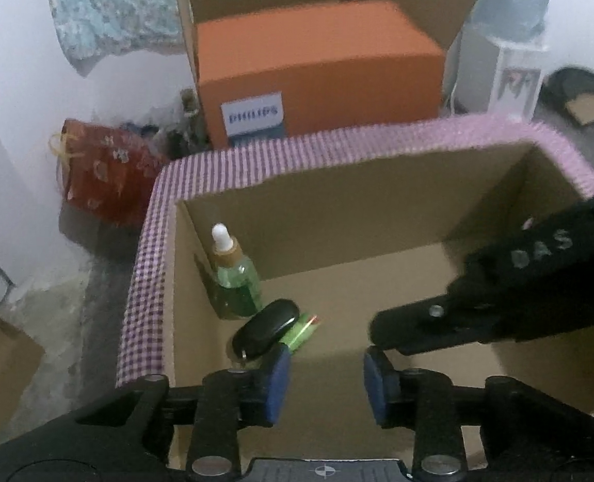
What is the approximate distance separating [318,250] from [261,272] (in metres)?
0.05

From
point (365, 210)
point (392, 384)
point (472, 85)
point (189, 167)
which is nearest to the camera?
point (392, 384)

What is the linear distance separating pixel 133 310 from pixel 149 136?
3.104ft

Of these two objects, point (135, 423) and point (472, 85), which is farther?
point (472, 85)

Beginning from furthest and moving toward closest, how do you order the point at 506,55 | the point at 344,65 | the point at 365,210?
1. the point at 506,55
2. the point at 344,65
3. the point at 365,210

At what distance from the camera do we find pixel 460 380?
0.26 m

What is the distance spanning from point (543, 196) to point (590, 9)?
1736 mm

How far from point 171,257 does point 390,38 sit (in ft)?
1.82

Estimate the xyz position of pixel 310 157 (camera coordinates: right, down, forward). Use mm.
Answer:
(15, -101, 459)

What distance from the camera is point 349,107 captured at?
615mm

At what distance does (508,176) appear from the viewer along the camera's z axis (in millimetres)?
298

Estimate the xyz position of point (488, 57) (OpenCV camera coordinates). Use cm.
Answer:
(64.8, -65.0, 111.3)

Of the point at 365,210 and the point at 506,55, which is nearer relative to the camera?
the point at 365,210

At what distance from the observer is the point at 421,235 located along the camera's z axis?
0.34 metres

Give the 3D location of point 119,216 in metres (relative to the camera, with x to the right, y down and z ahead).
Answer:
(-0.456, -0.066, 0.921)

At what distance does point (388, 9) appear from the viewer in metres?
0.65

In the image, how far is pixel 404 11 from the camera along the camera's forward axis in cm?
65.3

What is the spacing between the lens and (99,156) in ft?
2.80

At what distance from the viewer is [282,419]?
0.26m

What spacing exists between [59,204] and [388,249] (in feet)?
3.00

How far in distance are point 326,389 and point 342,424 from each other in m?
0.03

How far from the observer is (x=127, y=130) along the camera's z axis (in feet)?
3.76

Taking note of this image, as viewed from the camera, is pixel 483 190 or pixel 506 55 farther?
pixel 506 55
